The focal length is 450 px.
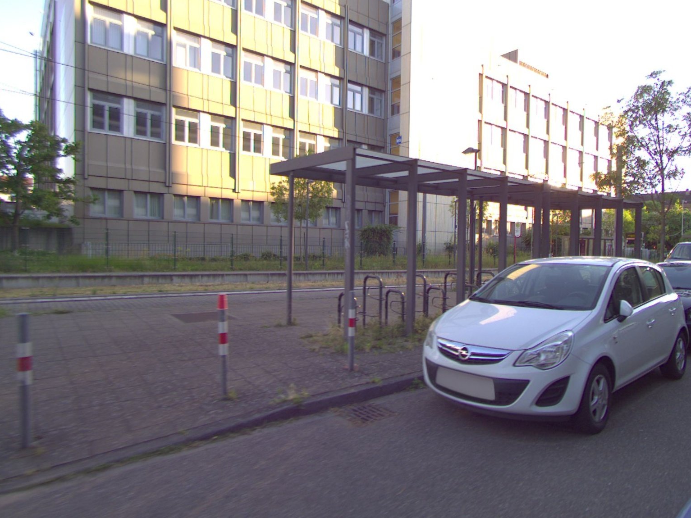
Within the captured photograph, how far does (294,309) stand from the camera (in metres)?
8.82

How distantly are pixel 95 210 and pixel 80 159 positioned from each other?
9.19 ft

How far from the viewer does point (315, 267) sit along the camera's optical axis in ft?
78.8

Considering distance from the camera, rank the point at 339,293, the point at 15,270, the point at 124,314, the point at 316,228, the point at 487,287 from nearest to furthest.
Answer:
the point at 487,287 < the point at 124,314 < the point at 339,293 < the point at 15,270 < the point at 316,228

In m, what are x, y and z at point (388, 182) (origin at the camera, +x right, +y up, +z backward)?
(0.89, 1.52, -9.15)

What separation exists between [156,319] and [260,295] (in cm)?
338

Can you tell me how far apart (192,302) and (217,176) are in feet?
71.4

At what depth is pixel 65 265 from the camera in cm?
1774

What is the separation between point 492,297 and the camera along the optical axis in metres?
4.67

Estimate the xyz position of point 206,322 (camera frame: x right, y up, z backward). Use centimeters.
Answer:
(-224, -98, -736)

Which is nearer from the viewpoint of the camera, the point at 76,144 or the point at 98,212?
the point at 76,144

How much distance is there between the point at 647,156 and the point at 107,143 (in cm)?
2645

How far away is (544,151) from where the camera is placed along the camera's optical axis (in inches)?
2075

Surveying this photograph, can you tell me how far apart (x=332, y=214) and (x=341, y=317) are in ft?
91.8

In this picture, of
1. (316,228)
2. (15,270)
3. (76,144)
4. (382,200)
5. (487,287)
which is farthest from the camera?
(382,200)

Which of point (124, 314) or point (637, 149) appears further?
point (637, 149)

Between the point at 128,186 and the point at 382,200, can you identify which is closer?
the point at 128,186

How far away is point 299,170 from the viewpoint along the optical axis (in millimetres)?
8254

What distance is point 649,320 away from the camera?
444cm

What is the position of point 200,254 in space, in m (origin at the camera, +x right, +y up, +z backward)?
(-8.35, 0.26, -26.38)

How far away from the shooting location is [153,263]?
21.1 meters

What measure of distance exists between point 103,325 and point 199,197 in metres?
23.5

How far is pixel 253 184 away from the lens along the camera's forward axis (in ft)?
102
